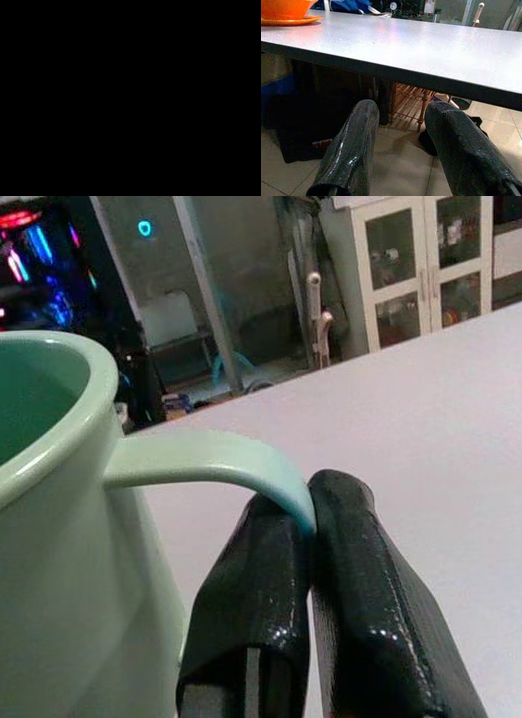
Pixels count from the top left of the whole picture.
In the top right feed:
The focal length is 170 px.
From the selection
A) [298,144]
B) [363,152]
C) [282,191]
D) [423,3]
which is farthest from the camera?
[423,3]

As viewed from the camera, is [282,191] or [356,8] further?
[356,8]

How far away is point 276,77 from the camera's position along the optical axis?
1.145 metres

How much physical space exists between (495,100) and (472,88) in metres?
0.028

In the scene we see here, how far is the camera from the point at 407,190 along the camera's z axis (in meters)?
0.793

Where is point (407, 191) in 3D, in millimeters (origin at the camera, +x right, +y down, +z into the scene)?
(73, 422, 792)

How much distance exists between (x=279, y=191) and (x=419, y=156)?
0.678 m

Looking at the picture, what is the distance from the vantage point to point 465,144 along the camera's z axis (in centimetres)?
6.3

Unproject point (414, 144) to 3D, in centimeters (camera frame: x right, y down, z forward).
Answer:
(13.7, 27.7, 104.3)

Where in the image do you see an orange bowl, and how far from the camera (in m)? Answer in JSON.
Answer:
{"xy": [281, 5], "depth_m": 0.404}

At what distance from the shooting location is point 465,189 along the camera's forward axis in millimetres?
64

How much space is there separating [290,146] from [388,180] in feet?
1.693

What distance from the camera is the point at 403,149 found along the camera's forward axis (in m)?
1.000

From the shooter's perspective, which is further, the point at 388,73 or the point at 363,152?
the point at 388,73

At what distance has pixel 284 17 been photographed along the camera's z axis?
423 millimetres

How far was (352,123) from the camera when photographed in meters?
0.072

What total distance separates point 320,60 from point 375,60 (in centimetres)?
9.0

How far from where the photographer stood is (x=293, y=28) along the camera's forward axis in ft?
1.352
